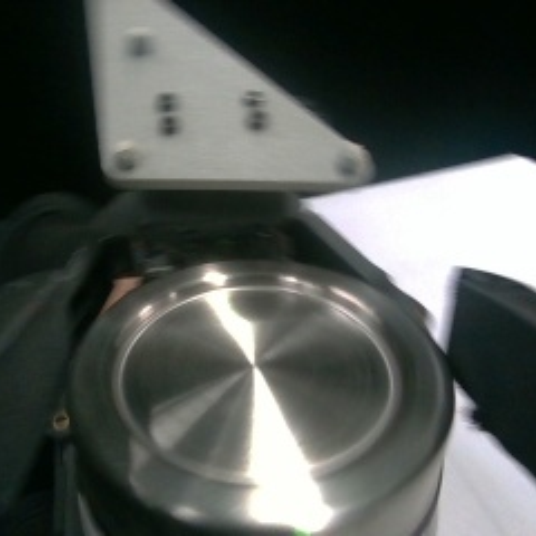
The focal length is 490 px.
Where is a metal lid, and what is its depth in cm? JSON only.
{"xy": [262, 387], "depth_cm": 7.8}
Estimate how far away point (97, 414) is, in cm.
7.4
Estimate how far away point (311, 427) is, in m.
0.07
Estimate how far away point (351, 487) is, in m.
0.06
